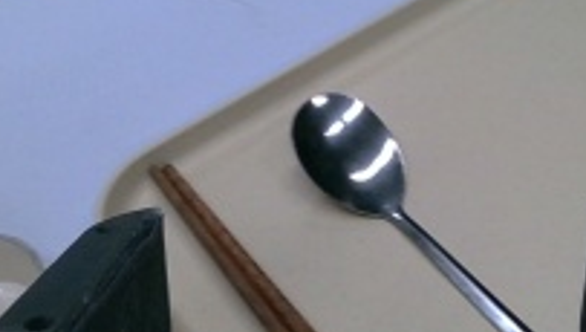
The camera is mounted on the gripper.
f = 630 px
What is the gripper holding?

The gripper doesn't appear to be holding anything.

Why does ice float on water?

Ice floats because it is less dense than liquid water.

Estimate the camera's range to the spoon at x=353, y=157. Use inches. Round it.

9 in

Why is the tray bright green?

It isn't green; it's beige.

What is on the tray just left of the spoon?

It is a pair of brown chopsticks.

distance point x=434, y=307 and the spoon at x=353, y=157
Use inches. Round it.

2 in

